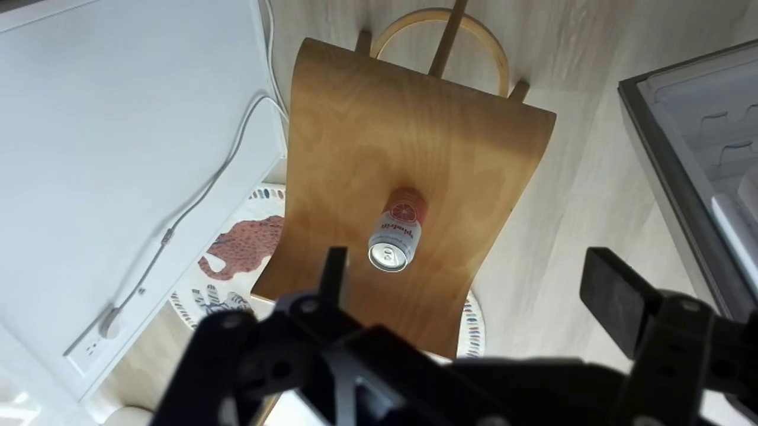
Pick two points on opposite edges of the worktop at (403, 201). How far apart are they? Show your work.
True size ≈ 34.3 cm
Edge pixels: (287, 164), (498, 233)
Size in pixels = √((498 - 287)² + (233 - 164)²) = 222 px
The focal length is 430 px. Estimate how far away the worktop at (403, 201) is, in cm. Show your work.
Depth = focal length · true size / size in pixels = 430 · 34.3 / 222 = 66.4 cm
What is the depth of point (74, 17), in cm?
64.2
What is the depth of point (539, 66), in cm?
111.4
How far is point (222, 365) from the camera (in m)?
0.092
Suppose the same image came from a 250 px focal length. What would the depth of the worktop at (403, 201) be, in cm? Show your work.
Depth = focal length · true size / size in pixels = 250 · 34.3 / 222 = 38.6 cm
